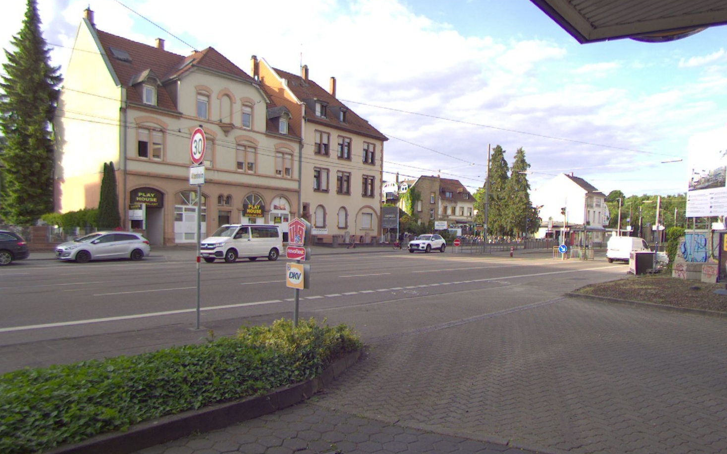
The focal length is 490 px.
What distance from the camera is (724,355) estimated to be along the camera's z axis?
6405 millimetres

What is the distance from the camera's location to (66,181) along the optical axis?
3834 cm

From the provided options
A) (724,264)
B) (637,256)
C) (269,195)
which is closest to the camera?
(724,264)

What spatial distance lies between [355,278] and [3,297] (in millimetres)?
9971

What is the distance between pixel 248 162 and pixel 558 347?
129ft

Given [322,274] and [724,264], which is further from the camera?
[322,274]

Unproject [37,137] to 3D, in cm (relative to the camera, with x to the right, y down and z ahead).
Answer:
(-2626, -687, 3962)

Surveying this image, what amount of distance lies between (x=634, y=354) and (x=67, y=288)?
42.0ft

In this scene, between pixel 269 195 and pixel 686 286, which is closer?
pixel 686 286

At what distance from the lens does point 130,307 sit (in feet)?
33.8

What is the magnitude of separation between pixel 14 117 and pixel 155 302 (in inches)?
1468

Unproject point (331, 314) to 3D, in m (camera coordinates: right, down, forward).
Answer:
(-0.65, 1.74, 10.00)

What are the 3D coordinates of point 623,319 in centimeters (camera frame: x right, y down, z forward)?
(508, 173, 949)

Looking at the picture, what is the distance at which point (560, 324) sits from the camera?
896 cm

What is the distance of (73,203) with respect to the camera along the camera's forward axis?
37.4 m

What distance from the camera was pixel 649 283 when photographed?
45.5 ft

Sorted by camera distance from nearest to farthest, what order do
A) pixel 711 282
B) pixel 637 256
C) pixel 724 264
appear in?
pixel 724 264
pixel 711 282
pixel 637 256

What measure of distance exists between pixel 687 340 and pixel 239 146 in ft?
121

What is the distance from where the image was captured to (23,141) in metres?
39.2

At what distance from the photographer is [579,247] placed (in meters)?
36.6

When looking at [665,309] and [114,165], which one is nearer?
[665,309]

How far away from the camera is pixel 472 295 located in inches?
537

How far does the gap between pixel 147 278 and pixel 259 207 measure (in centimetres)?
2695
